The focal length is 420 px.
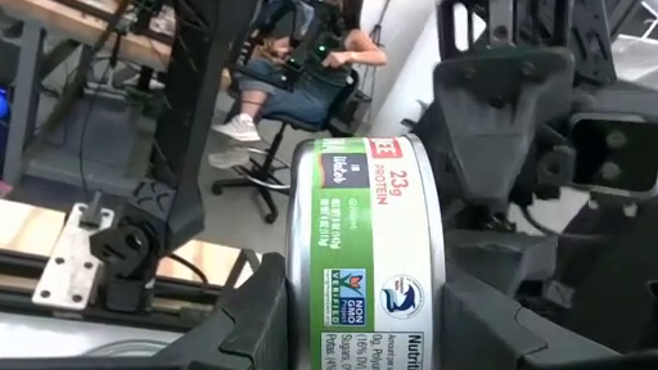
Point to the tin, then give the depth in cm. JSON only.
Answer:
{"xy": [365, 278], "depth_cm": 8.2}

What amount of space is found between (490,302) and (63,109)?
7.237 ft

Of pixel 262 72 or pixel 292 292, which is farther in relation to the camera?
pixel 262 72

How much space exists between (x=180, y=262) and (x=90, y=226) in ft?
0.392

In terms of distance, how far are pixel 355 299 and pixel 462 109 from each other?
127mm

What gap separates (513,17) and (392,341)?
16.7 cm

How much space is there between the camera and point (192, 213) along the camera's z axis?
406 millimetres

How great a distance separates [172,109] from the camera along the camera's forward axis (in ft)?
1.218

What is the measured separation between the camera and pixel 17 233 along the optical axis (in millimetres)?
478

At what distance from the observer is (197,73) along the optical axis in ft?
1.168

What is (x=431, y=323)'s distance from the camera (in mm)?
85

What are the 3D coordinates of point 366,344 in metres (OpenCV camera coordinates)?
(0.007, 0.032, 0.081)

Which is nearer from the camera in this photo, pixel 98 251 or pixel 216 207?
pixel 98 251

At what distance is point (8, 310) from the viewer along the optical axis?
0.386m

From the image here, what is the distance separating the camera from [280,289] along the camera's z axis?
0.269 ft

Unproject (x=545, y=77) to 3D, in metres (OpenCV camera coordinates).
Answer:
(0.091, -0.045, 0.181)

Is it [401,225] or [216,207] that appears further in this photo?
[216,207]

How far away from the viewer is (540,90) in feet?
0.593
